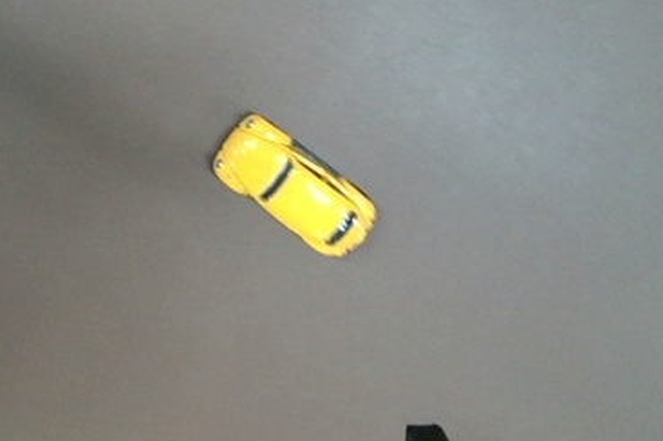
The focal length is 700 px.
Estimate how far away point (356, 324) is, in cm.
45.5
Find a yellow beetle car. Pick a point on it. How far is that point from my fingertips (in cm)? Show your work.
Where the fingertips would meet: pixel (202, 436), depth ≈ 16.4 cm
Yellow beetle car: pixel (257, 161), depth ≈ 40.9 cm
Ahead = object depth − fingertip depth = 40.9 − 16.4 = 24.5 cm
Right of the fingertips ≈ 1.6 cm
Down from the fingertips ≈ -7.1 cm
Distance = √(ahead² + right² + down²) = √(24.5² + 1.6² + (-7.1)²) = 25.6 cm
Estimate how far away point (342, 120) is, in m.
0.427
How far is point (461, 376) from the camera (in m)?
0.460
